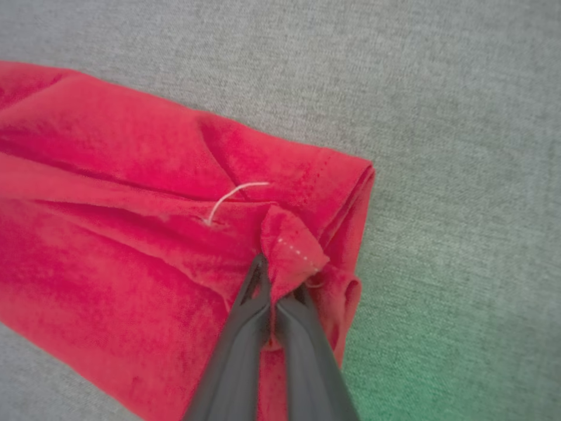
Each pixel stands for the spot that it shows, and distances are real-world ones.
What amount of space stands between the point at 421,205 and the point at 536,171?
0.143 ft

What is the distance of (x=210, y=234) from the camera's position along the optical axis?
0.334 feet

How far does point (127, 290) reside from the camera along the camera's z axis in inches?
4.29

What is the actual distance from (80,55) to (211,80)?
0.238ft

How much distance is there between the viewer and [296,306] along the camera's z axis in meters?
0.075

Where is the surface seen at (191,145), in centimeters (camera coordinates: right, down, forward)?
(-3.2, -2.3, 10.1)

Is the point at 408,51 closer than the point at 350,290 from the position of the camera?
No

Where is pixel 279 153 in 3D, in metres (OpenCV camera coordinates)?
(0.000, -0.020, 0.102)

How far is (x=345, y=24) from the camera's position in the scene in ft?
0.410

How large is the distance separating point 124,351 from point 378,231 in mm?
106

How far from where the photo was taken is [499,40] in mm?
118

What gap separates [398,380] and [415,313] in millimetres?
24

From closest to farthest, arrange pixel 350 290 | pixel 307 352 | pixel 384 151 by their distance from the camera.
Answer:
pixel 307 352 → pixel 350 290 → pixel 384 151

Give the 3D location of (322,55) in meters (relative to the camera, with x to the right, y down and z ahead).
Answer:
(0.018, -0.066, 0.123)

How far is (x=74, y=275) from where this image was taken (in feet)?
0.371

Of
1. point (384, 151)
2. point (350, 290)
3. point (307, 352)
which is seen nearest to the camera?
point (307, 352)

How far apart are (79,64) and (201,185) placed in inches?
3.95

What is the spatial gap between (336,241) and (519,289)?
66mm

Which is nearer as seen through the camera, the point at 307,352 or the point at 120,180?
the point at 307,352

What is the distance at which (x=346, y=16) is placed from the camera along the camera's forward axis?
0.412ft

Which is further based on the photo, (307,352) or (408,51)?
(408,51)

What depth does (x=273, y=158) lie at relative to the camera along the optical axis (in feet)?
0.336

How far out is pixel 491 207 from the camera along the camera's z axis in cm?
10.7
